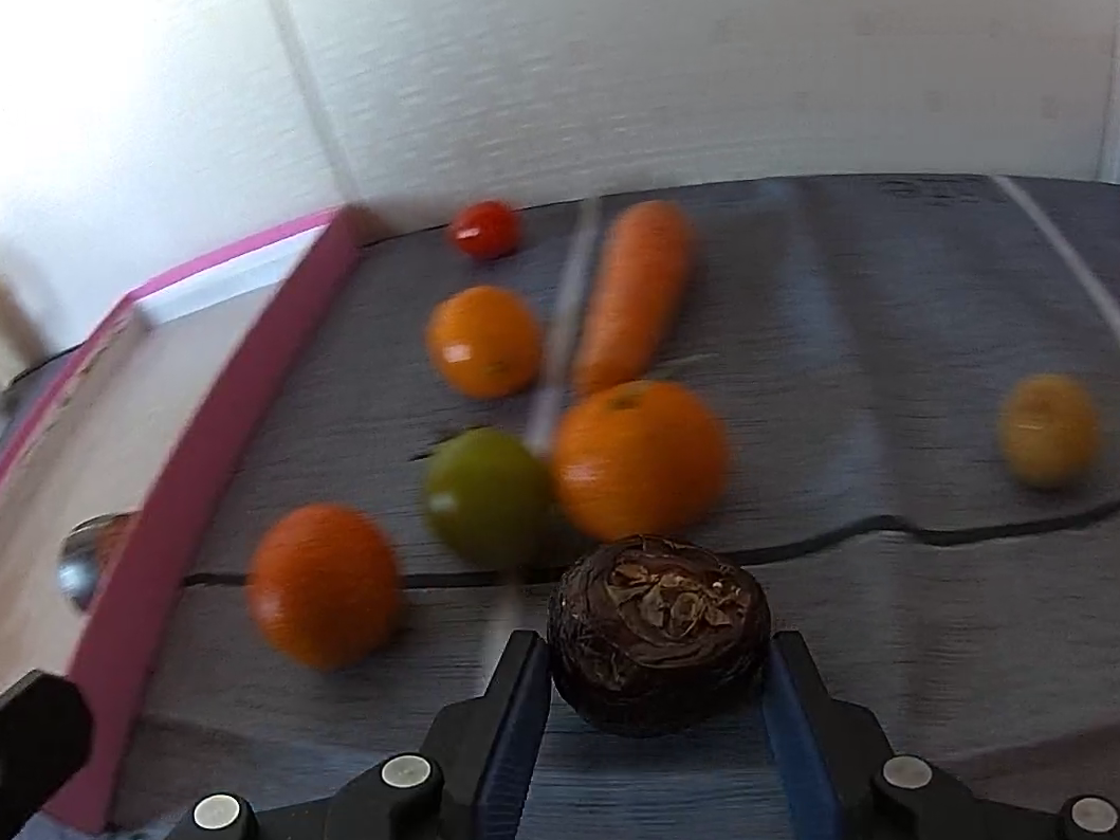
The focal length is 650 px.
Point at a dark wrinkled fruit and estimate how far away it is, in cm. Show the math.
Pixel: (659, 636)
Opposite edges: (550, 651), (770, 614)
Span in the image = sqrt((770 - 550)^2 + (651 - 614)^2) = 223 px
Actual span: about 4.1 cm
Depth = focal length * actual span / span in the image = 650 * 4.1 / 223 = 12.0 cm
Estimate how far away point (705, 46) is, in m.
0.23
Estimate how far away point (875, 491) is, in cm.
14.7
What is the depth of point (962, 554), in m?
0.14
